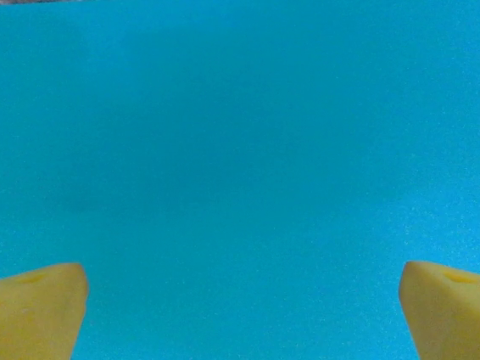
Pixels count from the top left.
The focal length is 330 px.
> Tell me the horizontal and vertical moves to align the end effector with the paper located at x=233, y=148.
left by 0.3 cm and up by 2.8 cm
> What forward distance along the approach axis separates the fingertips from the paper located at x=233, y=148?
roughly 2.8 cm
